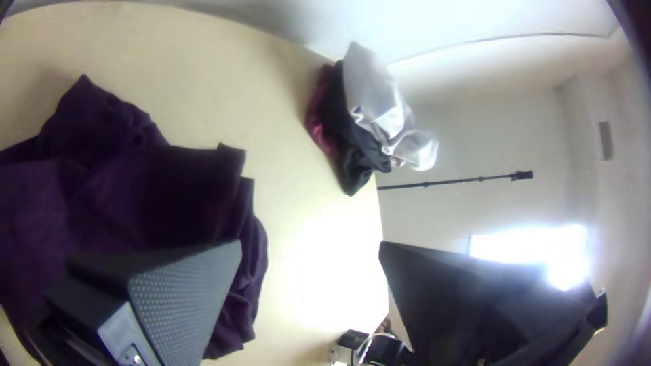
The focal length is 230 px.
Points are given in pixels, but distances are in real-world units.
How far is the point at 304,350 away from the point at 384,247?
1.308 feet

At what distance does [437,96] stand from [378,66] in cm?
115.6

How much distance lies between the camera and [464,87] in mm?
1095

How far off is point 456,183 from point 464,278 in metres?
1.260

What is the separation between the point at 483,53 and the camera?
64.8cm

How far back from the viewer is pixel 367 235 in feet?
1.881

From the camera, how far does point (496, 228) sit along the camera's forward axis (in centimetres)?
91.8

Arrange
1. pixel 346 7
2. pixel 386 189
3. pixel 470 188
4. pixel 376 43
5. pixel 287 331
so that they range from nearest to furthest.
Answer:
pixel 287 331, pixel 346 7, pixel 376 43, pixel 470 188, pixel 386 189

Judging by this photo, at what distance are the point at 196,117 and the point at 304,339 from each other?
1.328ft

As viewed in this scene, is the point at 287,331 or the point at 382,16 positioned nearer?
the point at 287,331

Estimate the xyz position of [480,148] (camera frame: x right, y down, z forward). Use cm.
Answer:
(93.2, -21.1, 101.4)

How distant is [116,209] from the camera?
0.542 ft

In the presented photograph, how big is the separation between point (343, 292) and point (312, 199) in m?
0.224

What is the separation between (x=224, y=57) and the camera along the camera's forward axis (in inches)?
11.74

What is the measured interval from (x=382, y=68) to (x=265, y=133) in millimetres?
279

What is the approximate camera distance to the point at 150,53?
0.684ft

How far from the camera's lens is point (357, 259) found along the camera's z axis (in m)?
0.525

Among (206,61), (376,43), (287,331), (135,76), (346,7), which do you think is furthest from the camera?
(376,43)

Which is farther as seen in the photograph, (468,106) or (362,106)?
(468,106)

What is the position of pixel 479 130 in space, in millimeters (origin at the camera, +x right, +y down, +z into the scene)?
(984, -329, 1060)

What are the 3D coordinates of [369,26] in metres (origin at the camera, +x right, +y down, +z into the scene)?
(0.178, -0.473, 0.553)

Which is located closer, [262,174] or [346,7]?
[262,174]

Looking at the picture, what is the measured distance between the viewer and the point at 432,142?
1.606ft
